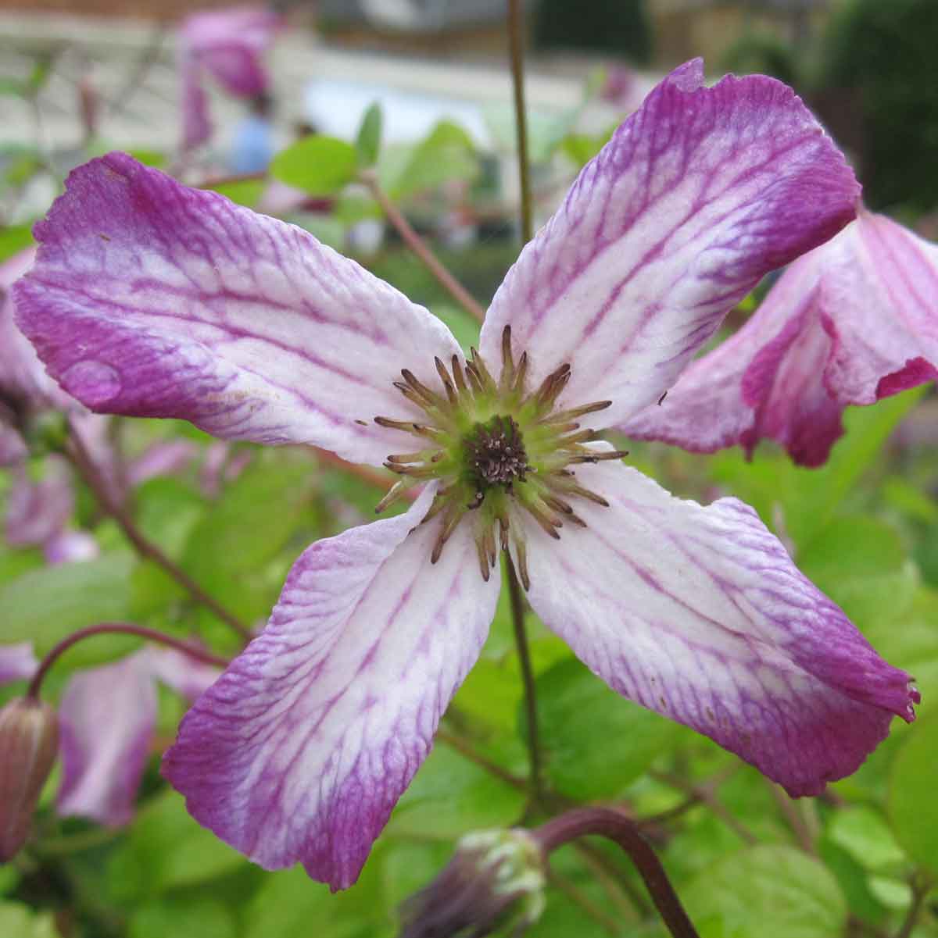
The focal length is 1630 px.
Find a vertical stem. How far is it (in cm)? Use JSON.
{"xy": [528, 682], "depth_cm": 11.5}
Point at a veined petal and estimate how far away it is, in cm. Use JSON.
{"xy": [217, 318], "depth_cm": 10.1}
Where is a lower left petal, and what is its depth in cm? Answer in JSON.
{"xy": [335, 696], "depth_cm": 10.1}
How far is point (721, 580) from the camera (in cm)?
10.1
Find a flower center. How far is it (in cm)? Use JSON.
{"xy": [495, 451], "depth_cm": 11.1}
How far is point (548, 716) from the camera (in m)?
0.127
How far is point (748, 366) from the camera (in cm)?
11.3
